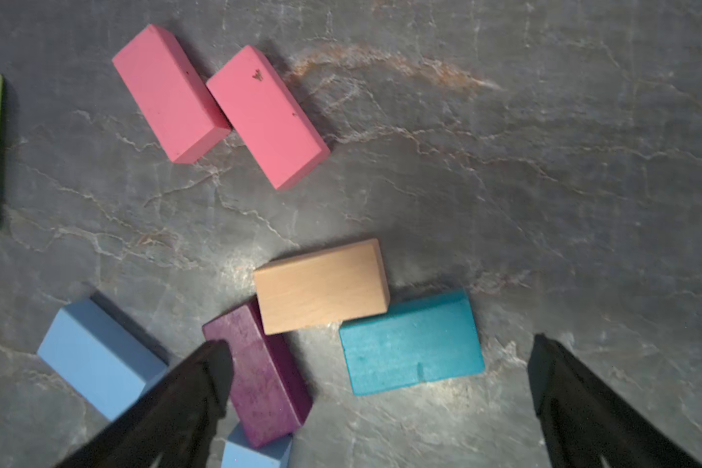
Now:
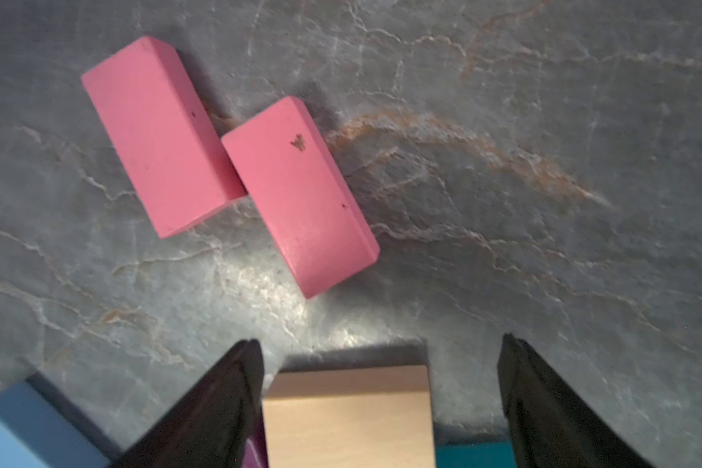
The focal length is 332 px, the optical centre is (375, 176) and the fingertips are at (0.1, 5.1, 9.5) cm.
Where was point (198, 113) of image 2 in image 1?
[190, 72]
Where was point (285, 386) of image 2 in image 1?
[272, 264]
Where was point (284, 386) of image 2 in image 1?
[270, 264]
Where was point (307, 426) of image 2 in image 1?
[287, 286]
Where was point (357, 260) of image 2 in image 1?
[308, 152]
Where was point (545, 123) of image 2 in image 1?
[440, 35]
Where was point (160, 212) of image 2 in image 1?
[169, 143]
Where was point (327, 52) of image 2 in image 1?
[277, 16]
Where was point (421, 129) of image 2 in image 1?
[350, 58]
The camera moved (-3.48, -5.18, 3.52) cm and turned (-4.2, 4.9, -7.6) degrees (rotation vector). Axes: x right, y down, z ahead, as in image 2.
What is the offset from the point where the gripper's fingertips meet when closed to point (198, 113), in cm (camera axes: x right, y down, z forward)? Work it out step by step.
Same point in image 1: (190, 72)
Lens distortion: small
Corrected for the turn = (190, 72) rotated by (4.2, -4.9, 7.6) degrees = (163, 10)
Disparity in y = 10 - 113 = -103 px
Pixels from centre = 10 - 176 = -166 px
Depth = (focal length * move down - pixels from centre * move ahead) / disparity = (332 * (-5.18) - (-166) * 3.52) / (-103) = (-1719.76 - (-584.32)) / (-103) = -1135.44 / (-103) = 11.0 cm
Right of the camera = (x - centre x) * depth / focal length = (198 - 375) * 11.0 / 332 = -5.9 cm
Down from the camera = (y - centre y) * depth / focal length = (113 - 176) * 11.0 / 332 = -2.1 cm
From the fingertips = (right, down, depth) - fingertips = (-5.9, -2.1, 11.0) - (0.1, 5.1, 9.5) = (-6.0, -7.2, 1.5) cm
Between the fingers? no
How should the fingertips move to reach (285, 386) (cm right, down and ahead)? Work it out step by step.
Same point in image 1: (272, 264)
Lens distortion: small
Corrected for the turn = (272, 264) rotated by (4.2, -4.9, 7.6) degrees = (232, 224)
Disparity in y = 224 - 386 = -162 px
Pixels from centre = 224 - 176 = 48 px
Depth = (focal length * move down - pixels from centre * move ahead) / disparity = (332 * (-5.18) - 48 * 3.52) / (-162) = (-1719.76 - 168.96) / (-162) = -1888.72 / (-162) = 11.7 cm
Right of the camera ≈ -3.2 cm
Down from the camera ≈ 6.9 cm
From the fingertips = (right, down, depth) - fingertips = (-3.2, 6.9, 11.7) - (0.1, 5.1, 9.5) = (-3.3, 1.8, 2.2) cm
Between the fingers? no
